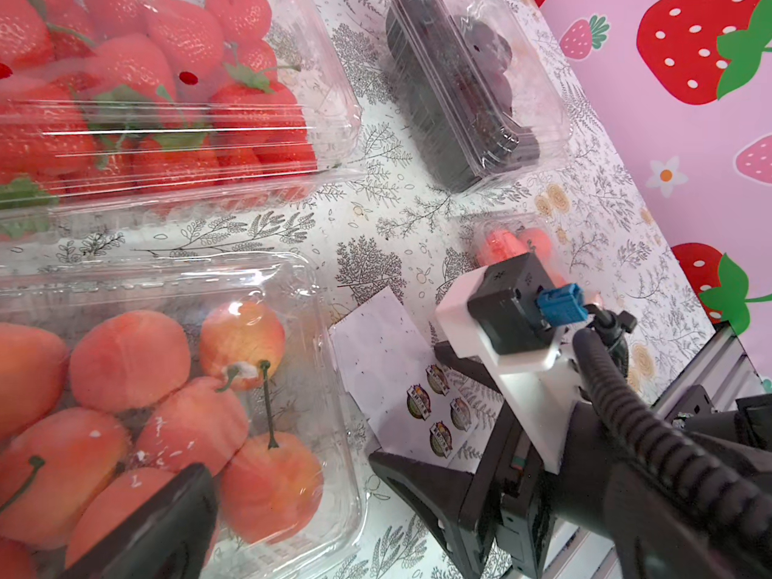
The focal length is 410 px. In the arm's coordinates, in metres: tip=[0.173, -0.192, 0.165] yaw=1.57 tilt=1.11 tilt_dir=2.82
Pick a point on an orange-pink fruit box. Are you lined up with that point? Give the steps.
Orange-pink fruit box: pixel (99, 404)
Where the gripper would land if lowered straight down: (277, 492)
Gap right in the picture: about -0.073 m
Gap up in the picture: about 0.028 m
Picture right, in the arm's axes = (cos(yaw), sin(yaw)) = (cos(1.57), sin(1.57)) = (0.001, 1.000)
Picture up, in the arm's axes = (-sin(yaw), cos(yaw)) = (-1.000, 0.001)
Move = gap right * picture right + gap up * picture up = -0.073 * (0.001, 1.000) + 0.028 * (-1.000, 0.001) = (-0.028, -0.073) m
Target = tip + move = (0.173, -0.192) + (-0.028, -0.073) = (0.145, -0.265) m
Length of the move = sqrt((-0.028)^2 + (-0.073)^2) = 0.078 m
Lined up (within 0.02 m)? 0.078 >= 0.02, so no
